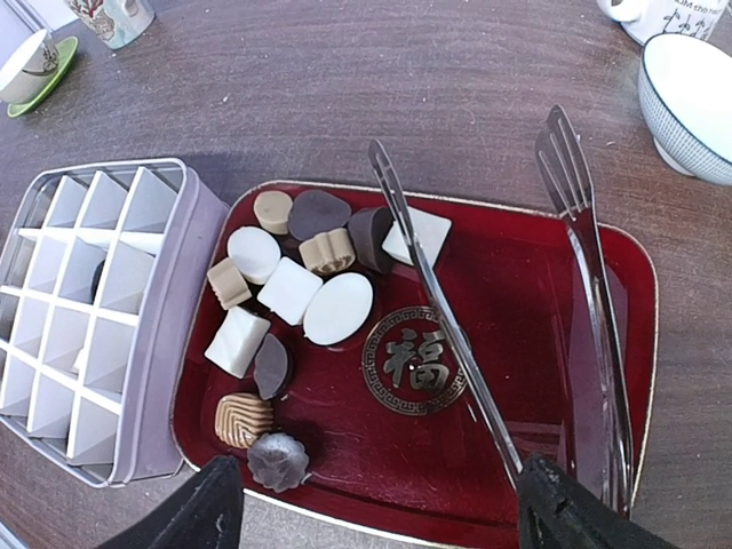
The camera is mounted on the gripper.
Q1. For this image, determine the depth of the spot at pixel <39, 209>.
A1. 0.230 m

Q2. Which is more close to camera, the spot at pixel <479, 121> or the spot at pixel <357, 361>?
A2. the spot at pixel <357, 361>

Q3. How much distance separates the camera from the spot at pixel <235, 438>?
A3. 0.172 m

